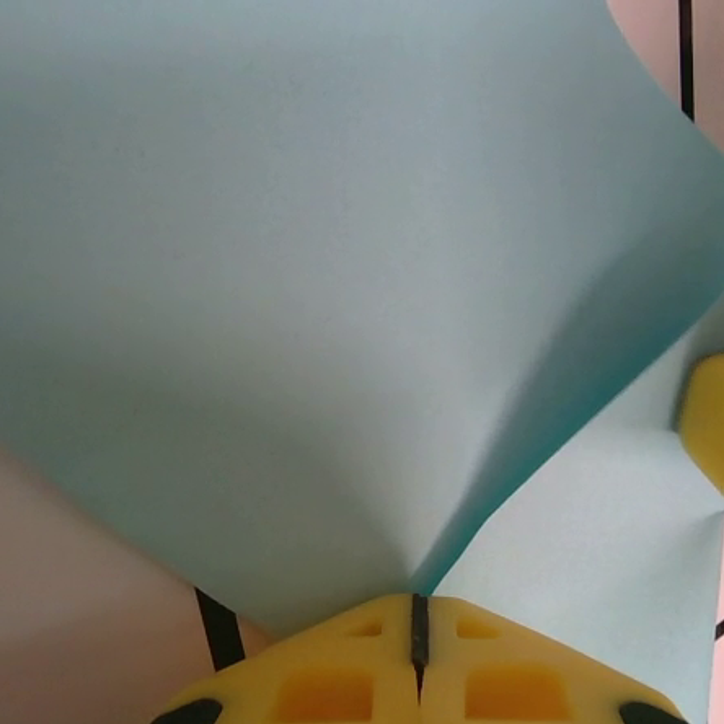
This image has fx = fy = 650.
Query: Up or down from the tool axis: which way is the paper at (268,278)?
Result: Up.
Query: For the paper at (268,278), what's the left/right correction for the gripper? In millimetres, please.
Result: 19 millimetres to the left.
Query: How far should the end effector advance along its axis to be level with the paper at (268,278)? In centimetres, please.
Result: About 0.6 centimetres.
